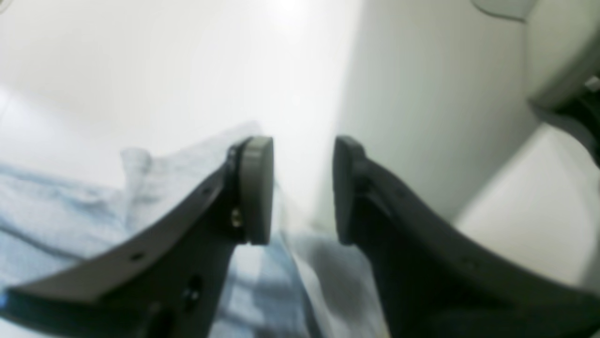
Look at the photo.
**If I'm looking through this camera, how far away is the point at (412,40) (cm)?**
Seen from the camera, the point at (412,40) lies at a depth of 28.6 cm.

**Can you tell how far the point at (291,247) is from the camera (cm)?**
The camera's distance to the point at (291,247) comes out to 22.2 cm.

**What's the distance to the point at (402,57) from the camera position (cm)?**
By my estimate, the point at (402,57) is 28.1 cm from the camera.

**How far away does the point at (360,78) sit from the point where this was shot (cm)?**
Seen from the camera, the point at (360,78) lies at a depth of 27.8 cm.

